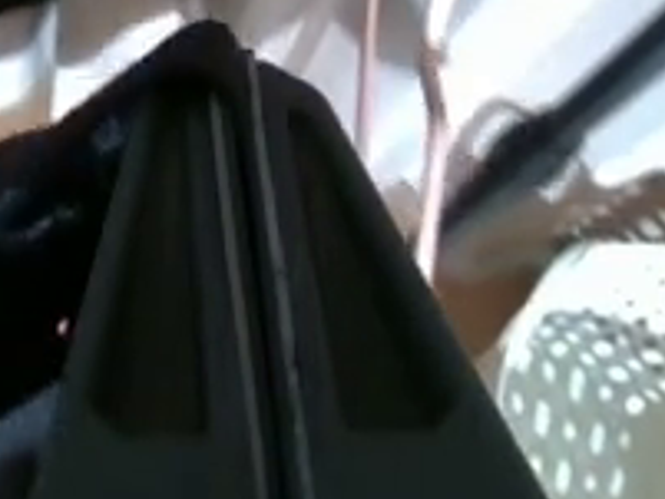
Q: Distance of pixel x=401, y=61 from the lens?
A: ~100.4 cm
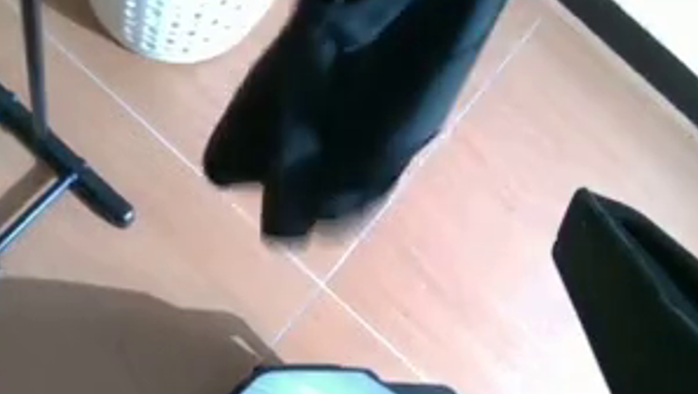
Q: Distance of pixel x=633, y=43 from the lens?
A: ~168.0 cm
